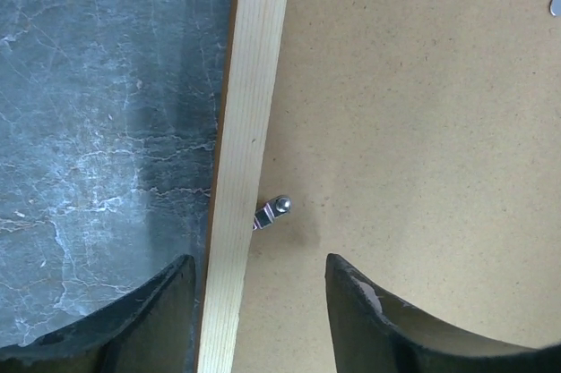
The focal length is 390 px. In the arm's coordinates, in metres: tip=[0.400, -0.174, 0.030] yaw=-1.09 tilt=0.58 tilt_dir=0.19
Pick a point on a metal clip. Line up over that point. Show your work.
Metal clip: pixel (278, 206)
Going straight down, the gripper lands at: (252, 247)
Offset right in the image ~ 0.011 m
Offset up in the image ~ 0.018 m
Image right, in the arm's axes = (cos(yaw), sin(yaw)) = (cos(-1.09), sin(-1.09)) = (0.462, -0.887)
Image up, in the arm's axes = (-sin(yaw), cos(yaw)) = (0.887, 0.462)
Move = offset right * image right + offset up * image up = 0.011 * (0.462, -0.887) + 0.018 * (0.887, 0.462) = (0.021, -0.001) m
New position = tip + move = (0.400, -0.174) + (0.021, -0.001) = (0.421, -0.175) m
Length of the move = sqrt(0.021**2 + (-0.001)**2) = 0.021 m
Lined up before the move (within 0.02 m)? 0.021 >= 0.02, so no
